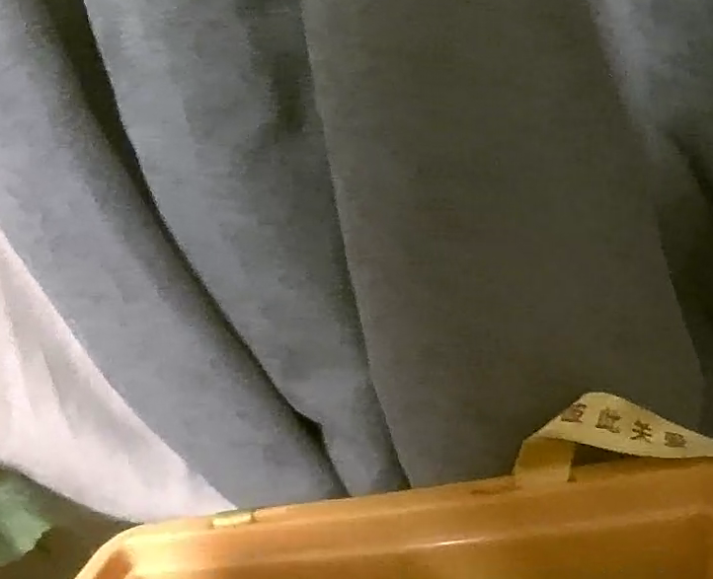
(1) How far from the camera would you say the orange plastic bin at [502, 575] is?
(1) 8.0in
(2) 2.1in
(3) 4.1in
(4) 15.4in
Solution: 1
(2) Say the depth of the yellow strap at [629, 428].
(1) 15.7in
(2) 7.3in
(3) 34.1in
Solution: 2
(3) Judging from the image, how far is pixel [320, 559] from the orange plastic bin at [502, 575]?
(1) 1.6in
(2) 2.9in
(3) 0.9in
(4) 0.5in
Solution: 2
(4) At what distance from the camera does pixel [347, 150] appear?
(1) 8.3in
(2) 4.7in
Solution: 1
